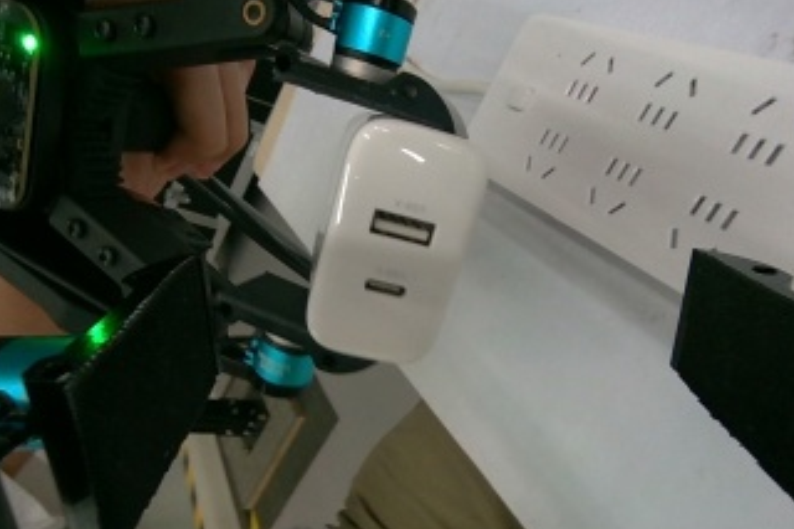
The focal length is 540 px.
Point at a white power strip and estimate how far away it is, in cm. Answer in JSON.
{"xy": [683, 147], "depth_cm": 20.7}
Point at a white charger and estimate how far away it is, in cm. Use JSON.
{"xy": [393, 242], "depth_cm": 10.7}
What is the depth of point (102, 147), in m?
0.133
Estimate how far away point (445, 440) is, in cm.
49.8
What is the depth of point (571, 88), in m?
0.253
